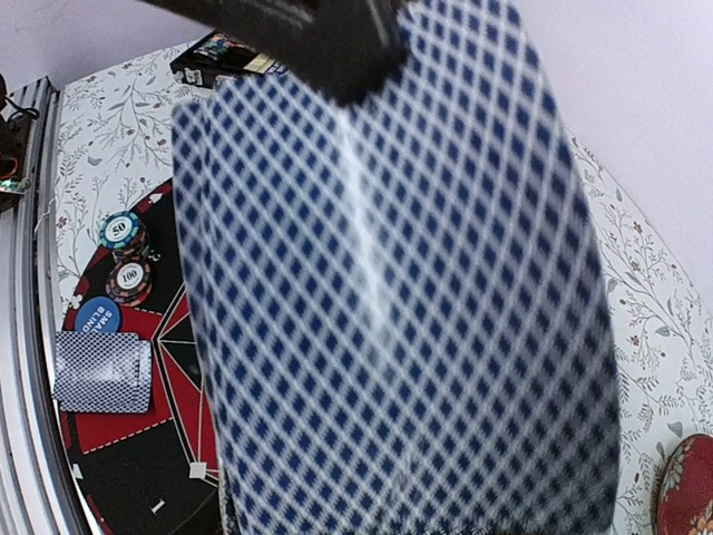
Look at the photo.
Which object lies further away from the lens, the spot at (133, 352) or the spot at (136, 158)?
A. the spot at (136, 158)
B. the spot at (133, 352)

A.

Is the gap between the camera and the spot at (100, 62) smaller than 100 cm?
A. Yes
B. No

A.

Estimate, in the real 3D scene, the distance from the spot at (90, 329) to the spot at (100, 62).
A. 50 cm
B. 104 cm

A.

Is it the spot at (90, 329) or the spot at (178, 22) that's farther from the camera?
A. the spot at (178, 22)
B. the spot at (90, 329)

A.

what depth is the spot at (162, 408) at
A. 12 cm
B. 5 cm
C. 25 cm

C.

